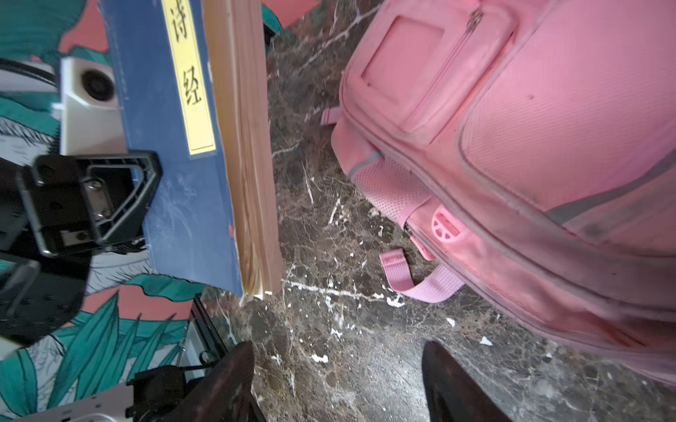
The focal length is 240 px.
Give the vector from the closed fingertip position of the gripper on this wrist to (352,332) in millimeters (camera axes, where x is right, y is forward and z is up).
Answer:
(22, 191, -78)

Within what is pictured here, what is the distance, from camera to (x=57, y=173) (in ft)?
0.569

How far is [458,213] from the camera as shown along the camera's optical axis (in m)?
0.184

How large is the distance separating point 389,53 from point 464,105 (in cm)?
12.3

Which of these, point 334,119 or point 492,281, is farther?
point 334,119

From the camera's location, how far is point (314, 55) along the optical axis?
1.554ft

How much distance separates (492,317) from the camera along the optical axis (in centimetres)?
19.4

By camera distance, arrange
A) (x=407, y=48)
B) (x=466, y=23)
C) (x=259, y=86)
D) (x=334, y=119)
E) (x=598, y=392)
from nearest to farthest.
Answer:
(x=259, y=86) → (x=598, y=392) → (x=466, y=23) → (x=407, y=48) → (x=334, y=119)

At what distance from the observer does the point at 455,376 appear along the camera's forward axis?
0.228 ft

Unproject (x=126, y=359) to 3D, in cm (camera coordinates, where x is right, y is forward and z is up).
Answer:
(-53.8, 60.8, -33.8)

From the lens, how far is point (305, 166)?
1.392ft

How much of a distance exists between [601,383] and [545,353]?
0.027 meters

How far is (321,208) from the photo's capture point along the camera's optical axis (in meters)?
0.369

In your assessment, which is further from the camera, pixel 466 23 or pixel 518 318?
pixel 466 23

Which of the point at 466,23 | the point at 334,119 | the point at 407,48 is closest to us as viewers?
the point at 466,23

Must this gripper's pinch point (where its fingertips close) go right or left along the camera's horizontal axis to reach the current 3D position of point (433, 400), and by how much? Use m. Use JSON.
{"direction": "right", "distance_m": 0.035}

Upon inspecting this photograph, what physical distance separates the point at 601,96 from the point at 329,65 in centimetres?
38.9

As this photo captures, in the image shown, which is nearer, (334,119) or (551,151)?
(551,151)

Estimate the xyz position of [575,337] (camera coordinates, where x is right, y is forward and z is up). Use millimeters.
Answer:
(129, 127, -60)

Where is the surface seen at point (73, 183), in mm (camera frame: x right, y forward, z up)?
(-199, 179, 25)

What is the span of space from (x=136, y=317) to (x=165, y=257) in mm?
606

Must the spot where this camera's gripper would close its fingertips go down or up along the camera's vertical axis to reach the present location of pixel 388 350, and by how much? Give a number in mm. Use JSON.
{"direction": "down", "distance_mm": 80}

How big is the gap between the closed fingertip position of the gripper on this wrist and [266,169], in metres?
0.095

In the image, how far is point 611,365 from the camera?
5.77 inches

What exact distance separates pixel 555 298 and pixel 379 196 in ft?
0.500

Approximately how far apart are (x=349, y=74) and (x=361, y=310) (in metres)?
0.277

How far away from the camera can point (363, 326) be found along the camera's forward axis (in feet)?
0.910
